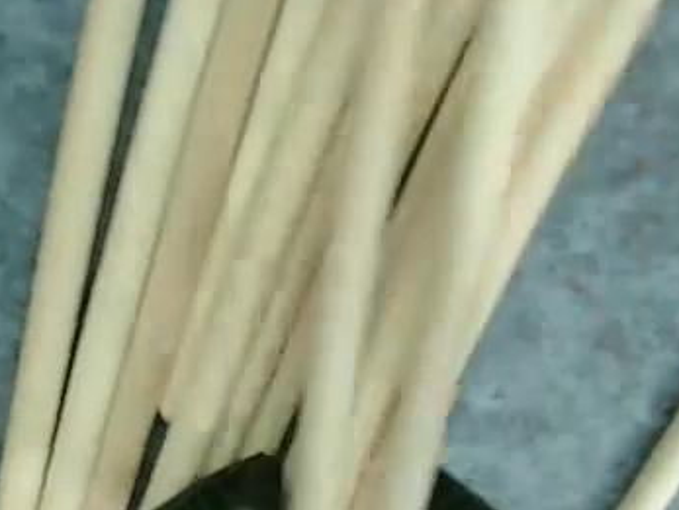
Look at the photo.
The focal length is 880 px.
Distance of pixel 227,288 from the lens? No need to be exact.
~12 cm
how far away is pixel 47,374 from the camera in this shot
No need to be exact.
~12 cm
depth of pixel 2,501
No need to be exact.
~13 cm
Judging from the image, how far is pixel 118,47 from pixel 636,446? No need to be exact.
~9 cm
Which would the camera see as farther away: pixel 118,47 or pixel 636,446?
Pixel 636,446
